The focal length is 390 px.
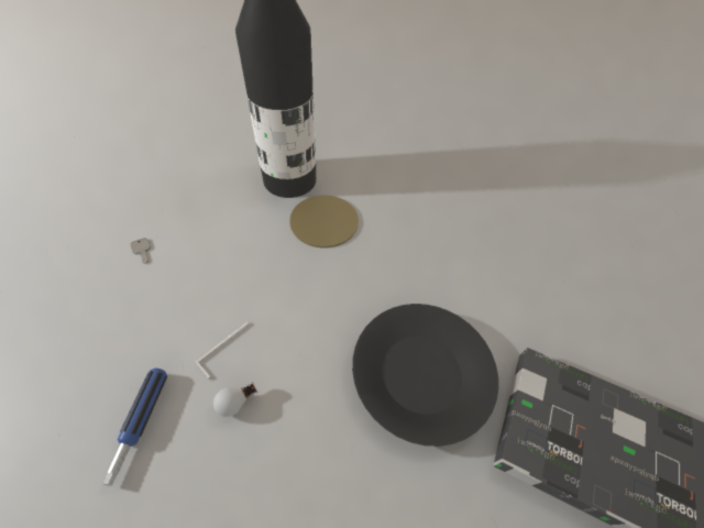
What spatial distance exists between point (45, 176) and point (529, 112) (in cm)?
88.6

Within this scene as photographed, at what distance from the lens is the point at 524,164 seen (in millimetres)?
695

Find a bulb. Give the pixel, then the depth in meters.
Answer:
(232, 399), 0.407 meters

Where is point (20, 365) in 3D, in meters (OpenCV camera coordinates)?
(-0.380, 0.117, 0.445)

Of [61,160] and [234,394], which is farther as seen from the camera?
[61,160]

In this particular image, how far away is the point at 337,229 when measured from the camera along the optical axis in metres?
0.581

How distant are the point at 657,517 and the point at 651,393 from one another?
0.476 ft

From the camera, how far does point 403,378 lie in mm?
452

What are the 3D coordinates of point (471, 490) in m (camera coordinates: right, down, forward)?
(0.121, 0.228, 0.393)

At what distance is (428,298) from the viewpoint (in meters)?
0.522

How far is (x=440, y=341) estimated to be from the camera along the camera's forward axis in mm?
481

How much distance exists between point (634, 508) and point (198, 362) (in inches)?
18.43

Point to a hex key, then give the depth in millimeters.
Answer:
(216, 348), 464 millimeters

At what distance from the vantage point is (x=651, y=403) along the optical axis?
42.7cm

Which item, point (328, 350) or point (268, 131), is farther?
point (268, 131)

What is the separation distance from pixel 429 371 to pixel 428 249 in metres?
0.188

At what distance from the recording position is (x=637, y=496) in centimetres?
37.3

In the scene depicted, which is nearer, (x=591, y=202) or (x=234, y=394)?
(x=234, y=394)

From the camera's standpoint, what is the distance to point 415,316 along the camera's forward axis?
488 mm

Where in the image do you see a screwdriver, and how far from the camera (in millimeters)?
(136, 419), 399 millimeters
